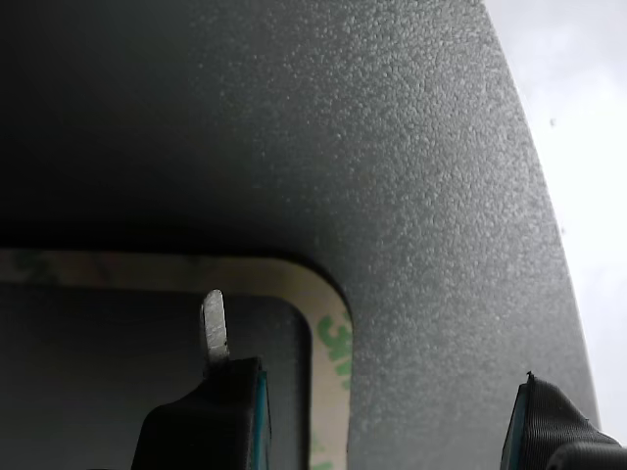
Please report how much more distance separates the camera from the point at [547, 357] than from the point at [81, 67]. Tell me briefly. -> Close to 1.0 inches.
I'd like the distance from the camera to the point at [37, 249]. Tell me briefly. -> Estimated at 6.8 inches.
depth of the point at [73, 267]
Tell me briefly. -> It's roughly 6.7 inches from the lens.
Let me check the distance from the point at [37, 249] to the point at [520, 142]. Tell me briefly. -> My estimate is 5.2 inches.
